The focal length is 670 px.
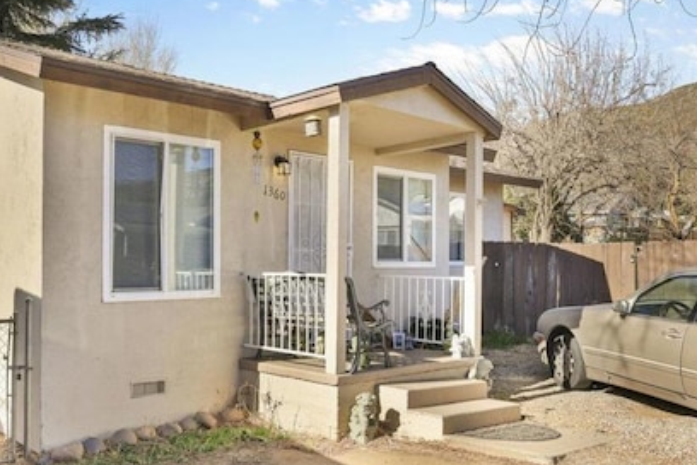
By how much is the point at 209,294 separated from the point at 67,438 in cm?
195

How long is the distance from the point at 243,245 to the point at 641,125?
12.9m

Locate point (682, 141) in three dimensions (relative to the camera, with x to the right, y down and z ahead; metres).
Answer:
(7.38, -2.02, 15.96)

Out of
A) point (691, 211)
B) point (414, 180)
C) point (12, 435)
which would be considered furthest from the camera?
point (691, 211)

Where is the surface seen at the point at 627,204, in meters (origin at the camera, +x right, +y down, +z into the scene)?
(6.83, -0.67, 17.43)

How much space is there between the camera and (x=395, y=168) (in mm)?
9450

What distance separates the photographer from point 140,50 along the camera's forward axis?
23842 mm

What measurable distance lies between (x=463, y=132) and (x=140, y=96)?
12.8 feet

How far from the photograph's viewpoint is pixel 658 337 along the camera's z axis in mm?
7170

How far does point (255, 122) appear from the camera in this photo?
275 inches

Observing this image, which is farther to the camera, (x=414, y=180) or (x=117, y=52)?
(x=117, y=52)

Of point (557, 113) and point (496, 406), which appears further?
point (557, 113)

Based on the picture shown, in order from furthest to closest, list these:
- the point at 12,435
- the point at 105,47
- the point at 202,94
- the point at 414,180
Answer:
1. the point at 105,47
2. the point at 414,180
3. the point at 202,94
4. the point at 12,435

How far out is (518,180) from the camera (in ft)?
43.0

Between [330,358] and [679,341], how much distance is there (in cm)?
341

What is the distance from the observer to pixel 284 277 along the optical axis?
22.8ft

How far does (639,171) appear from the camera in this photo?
1623cm

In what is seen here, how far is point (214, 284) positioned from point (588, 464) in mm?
3799

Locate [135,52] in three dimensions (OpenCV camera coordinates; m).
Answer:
(-7.70, -6.52, 23.65)

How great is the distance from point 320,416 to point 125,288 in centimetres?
223

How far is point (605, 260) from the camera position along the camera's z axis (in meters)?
12.9

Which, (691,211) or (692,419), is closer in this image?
(692,419)

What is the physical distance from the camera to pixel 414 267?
31.7 ft
